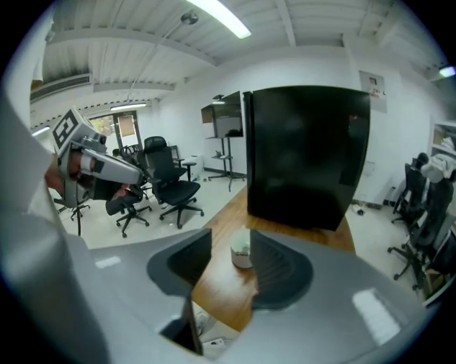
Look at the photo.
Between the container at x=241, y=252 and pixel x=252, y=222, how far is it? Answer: Approximately 21 cm
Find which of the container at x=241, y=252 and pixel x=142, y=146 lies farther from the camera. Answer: Pixel x=142, y=146
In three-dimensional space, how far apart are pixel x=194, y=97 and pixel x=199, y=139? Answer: Approximately 117 cm
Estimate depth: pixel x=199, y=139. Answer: Approximately 286 cm
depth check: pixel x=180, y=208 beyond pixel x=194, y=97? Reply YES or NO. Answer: NO
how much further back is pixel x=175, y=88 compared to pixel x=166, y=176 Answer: Approximately 123 cm
